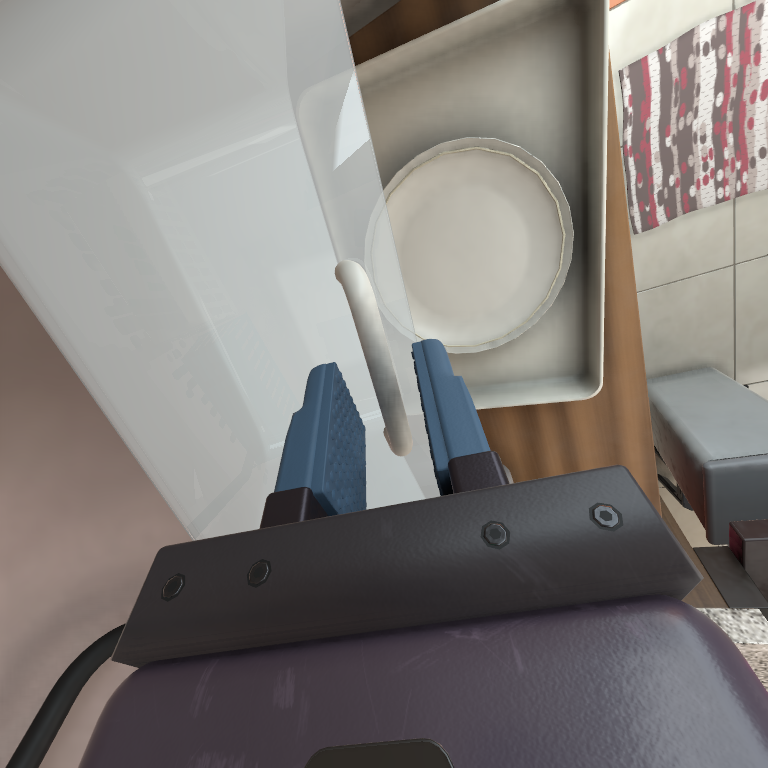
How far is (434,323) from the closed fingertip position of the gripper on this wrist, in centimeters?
28.9

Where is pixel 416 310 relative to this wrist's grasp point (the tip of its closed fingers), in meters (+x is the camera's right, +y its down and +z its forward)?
(0.038, -0.089, 0.272)

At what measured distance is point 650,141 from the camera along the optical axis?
0.894 m

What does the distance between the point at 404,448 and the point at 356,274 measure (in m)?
0.074

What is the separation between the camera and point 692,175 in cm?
90.7

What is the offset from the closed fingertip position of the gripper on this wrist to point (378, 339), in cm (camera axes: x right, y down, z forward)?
(-0.3, -1.9, -0.4)

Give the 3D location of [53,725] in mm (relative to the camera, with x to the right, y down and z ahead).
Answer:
(-195, 201, 202)

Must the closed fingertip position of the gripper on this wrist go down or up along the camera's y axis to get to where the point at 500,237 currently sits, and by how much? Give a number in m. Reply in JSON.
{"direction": "up", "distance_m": 0.152}

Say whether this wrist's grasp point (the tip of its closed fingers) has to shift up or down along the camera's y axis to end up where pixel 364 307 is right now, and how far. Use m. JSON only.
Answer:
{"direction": "up", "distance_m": 0.030}

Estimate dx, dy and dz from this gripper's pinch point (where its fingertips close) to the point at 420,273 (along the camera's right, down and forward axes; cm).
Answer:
(4.0, -12.6, 25.3)

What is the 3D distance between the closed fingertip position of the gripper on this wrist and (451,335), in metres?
0.289

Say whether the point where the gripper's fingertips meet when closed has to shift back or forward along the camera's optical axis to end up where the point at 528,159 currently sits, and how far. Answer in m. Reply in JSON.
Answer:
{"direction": "forward", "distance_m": 0.173}

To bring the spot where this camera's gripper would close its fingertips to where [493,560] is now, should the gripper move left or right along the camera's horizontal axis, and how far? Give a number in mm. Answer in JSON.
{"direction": "right", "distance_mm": 17}

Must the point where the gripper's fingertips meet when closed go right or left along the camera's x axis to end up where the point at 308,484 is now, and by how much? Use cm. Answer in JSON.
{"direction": "left", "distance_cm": 1.9}

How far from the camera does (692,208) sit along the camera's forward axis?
0.937m

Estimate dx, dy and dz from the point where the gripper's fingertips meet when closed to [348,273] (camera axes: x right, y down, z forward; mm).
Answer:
(-13, -42, -9)

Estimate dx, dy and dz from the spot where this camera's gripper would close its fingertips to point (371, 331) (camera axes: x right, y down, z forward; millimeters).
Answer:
(-5, -22, -6)

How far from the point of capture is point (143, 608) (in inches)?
2.51
